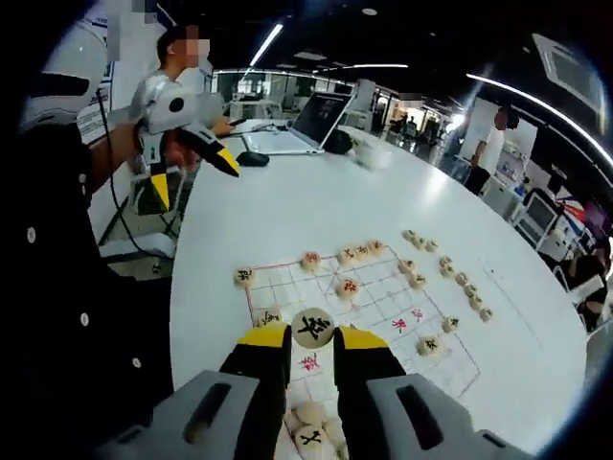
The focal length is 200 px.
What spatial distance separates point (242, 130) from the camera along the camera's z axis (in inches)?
35.00

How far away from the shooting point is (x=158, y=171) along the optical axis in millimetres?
168

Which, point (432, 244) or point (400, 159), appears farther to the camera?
point (400, 159)

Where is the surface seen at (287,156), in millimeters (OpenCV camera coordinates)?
(-83, -256, 652)

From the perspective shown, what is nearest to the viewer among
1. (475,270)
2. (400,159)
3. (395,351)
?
(395,351)

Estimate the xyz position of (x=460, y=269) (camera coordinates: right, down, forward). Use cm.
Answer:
(29.9, 7.6, 32.5)

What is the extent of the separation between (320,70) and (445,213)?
6.585 meters

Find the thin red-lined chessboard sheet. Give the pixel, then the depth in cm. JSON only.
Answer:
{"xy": [383, 297], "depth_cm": 25.7}

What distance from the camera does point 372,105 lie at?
508.8cm

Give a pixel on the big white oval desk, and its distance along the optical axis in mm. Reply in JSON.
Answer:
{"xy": [287, 211], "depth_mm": 389}

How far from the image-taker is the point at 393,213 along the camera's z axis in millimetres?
452

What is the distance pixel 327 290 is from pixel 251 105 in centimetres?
585.3

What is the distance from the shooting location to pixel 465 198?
682mm

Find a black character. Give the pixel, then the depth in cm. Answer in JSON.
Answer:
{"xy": [313, 327], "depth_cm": 12.2}

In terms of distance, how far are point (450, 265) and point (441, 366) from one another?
0.647 ft

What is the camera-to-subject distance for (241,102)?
14.130 feet

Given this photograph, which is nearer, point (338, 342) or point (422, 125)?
point (338, 342)

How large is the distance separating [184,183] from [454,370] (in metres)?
1.015

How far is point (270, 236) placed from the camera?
32.4 centimetres

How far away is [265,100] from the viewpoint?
15.222 feet
